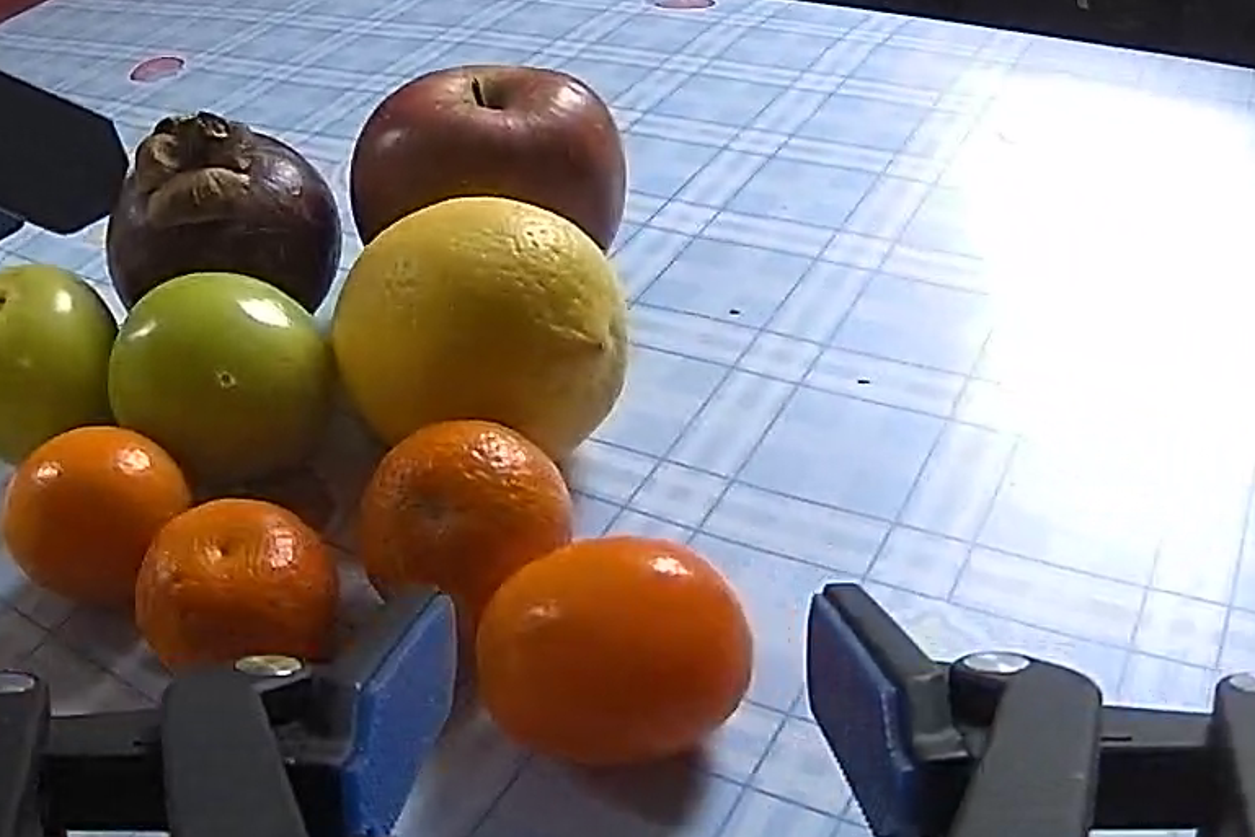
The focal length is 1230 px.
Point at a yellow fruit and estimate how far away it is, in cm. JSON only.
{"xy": [482, 304], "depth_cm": 22.4}
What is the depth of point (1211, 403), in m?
0.246
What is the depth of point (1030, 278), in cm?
29.5
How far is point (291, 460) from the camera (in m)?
0.245
